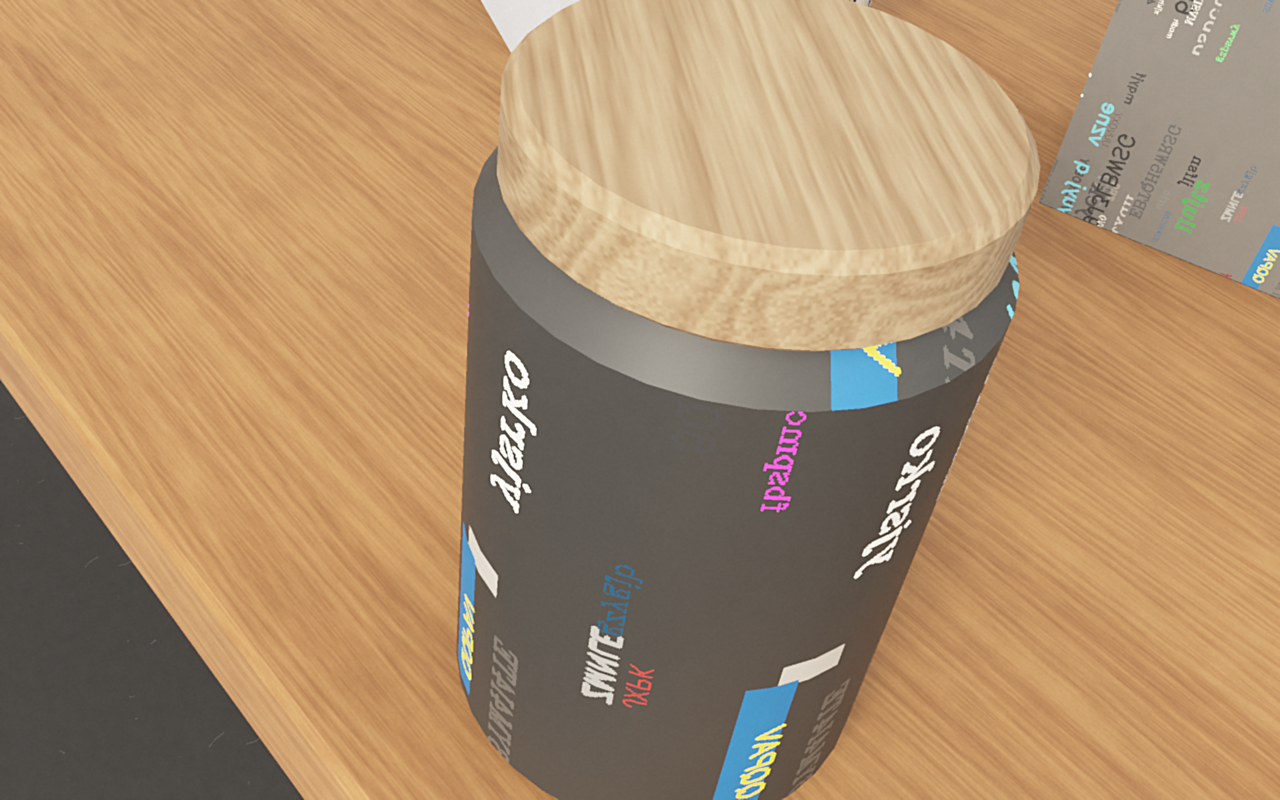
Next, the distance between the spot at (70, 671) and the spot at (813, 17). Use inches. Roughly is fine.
Just about 39 in.
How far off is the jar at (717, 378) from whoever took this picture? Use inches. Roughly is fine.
Somewhere near 6 in.
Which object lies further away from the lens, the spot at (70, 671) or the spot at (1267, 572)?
I think the spot at (70, 671).
